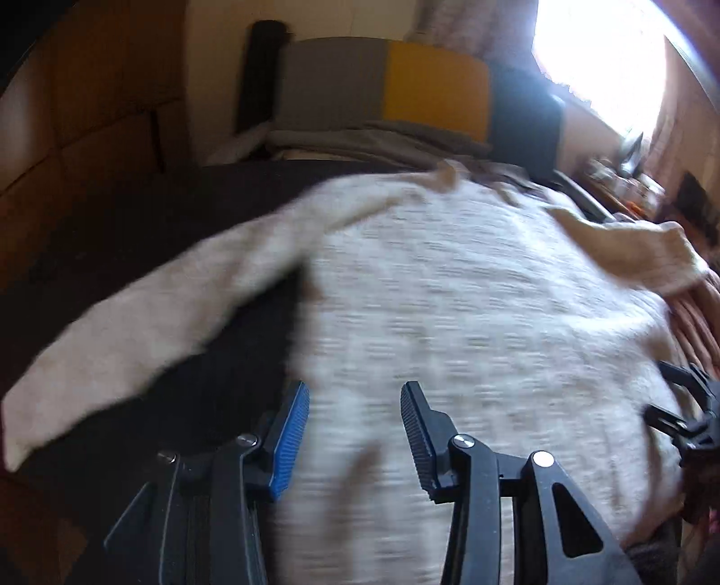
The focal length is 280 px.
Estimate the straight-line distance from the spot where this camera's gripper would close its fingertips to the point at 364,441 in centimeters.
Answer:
3.3

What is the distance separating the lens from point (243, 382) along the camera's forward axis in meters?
0.16

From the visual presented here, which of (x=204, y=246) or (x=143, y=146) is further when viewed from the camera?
(x=143, y=146)

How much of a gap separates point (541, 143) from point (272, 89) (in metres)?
1.03

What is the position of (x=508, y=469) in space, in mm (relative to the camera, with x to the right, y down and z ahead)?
(46, 47, 63)

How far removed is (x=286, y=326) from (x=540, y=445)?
7.28 inches

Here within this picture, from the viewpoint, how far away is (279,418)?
8.9cm

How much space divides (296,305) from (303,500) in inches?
5.21

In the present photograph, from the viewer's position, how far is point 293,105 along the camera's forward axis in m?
0.71

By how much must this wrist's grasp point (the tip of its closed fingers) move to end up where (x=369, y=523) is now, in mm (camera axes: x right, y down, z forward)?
(7, 67, -26)

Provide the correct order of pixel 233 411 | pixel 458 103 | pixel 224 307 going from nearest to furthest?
pixel 233 411, pixel 224 307, pixel 458 103

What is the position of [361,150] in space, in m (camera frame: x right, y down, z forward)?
(0.017, -0.444, 0.670)

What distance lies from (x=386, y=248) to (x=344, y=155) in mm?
577

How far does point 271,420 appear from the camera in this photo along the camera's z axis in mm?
88

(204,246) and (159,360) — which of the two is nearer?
(159,360)

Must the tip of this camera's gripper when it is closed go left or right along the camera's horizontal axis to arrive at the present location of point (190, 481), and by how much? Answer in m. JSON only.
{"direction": "left", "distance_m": 0.047}

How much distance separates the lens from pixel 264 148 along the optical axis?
70.3 centimetres

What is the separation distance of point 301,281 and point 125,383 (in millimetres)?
159

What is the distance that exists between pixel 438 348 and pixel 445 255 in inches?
4.08

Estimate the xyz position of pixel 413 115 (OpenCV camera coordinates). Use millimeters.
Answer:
(197, -661, 749)

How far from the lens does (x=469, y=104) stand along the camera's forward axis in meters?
0.72

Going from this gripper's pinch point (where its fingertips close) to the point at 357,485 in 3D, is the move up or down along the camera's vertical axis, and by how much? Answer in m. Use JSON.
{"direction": "down", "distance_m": 0.052}

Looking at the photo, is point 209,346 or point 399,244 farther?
point 399,244

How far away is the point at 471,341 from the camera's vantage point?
0.575 feet

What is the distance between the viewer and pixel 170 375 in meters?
0.15

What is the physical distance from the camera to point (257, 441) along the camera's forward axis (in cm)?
7.6

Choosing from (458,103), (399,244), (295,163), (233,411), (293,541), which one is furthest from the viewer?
(458,103)
